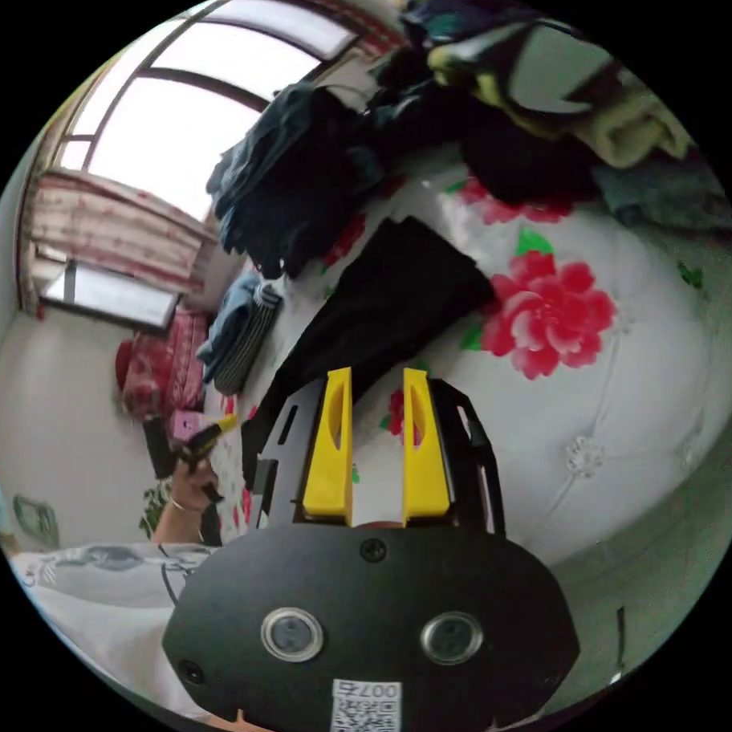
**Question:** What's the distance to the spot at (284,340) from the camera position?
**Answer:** It's about 60.4 centimeters away.

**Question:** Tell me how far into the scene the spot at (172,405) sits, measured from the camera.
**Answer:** I'd estimate 145.4 centimeters.

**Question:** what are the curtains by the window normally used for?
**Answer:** they're used to block light and give privacy.

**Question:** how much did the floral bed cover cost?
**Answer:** i can't tell its price from the photo.

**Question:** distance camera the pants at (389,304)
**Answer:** Somewhere near 31.0 centimeters.

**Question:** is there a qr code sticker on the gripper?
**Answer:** yes, there is.

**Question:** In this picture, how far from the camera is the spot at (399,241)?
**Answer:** It's 32.7 centimeters away.

